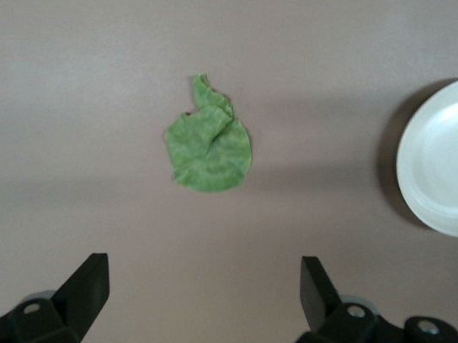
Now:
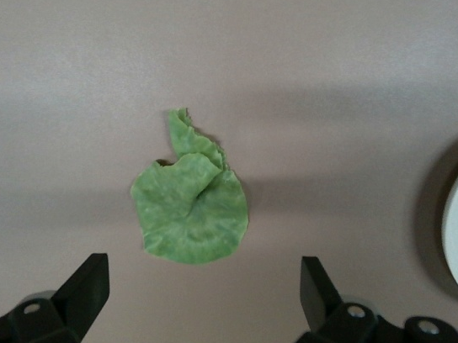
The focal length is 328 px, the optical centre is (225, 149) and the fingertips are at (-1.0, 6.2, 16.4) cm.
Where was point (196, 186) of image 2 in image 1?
[213, 130]
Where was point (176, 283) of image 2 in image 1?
[197, 208]
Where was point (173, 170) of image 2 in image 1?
[196, 117]
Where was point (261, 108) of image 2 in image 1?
[260, 74]
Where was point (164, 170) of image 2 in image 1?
[189, 118]
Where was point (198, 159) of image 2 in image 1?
[214, 110]
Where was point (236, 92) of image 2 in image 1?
[242, 62]
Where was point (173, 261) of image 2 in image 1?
[195, 191]
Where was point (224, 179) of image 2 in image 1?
[233, 126]
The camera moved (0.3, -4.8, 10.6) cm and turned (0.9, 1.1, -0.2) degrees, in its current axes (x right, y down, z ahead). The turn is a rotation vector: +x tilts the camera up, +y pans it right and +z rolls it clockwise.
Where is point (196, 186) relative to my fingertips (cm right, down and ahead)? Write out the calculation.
Match in image 1: (213, 130)
Lens distortion: small
With the camera's turn undone = (213, 130) rotated by (-0.9, -1.1, 0.2) degrees = (207, 135)
Shift in y = 135 - 186 = -51 px
Pixels from centre = 135 - 149 = -14 px
Depth = (focal length * move down - pixels from centre * move ahead) / shift = (328 * (-4.8) - (-14) * 10.6) / (-51) = (-1574.4 - (-148.4)) / (-51) = -1426 / (-51) = 28.0 cm
Right of the camera = (x - centre x) * depth / focal length = (196 - 225) * 28.0 / 328 = -2.5 cm
Down from the camera = (y - centre y) * depth / focal length = (186 - 149) * 28.0 / 328 = 3.2 cm
From the fingertips = (right, down, depth) - fingertips = (-2.5, 3.2, 28.0) - (-1.0, 6.2, 16.4) = (-1.5, -3.0, 11.6) cm
Would closing now pinch that exact spot? no
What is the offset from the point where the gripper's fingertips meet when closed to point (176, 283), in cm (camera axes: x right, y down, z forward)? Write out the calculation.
Match in image 1: (197, 208)
Lens distortion: small
With the camera's turn undone = (197, 208) rotated by (-0.9, -1.1, 0.2) degrees = (190, 213)
Shift in y = 213 - 283 = -70 px
Pixels from centre = 213 - 149 = 64 px
Depth = (focal length * move down - pixels from centre * move ahead) / shift = (328 * (-4.8) - 64 * 10.6) / (-70) = (-1574.4 - 678.4) / (-70) = -2252.8 / (-70) = 32.2 cm
Right of the camera: about -4.9 cm
Down from the camera: about 13.3 cm
From the fingertips = (right, down, depth) - fingertips = (-4.9, 13.3, 32.2) - (-1.0, 6.2, 16.4) = (-3.9, 7.1, 15.8) cm
Would closing now pinch that exact spot? no
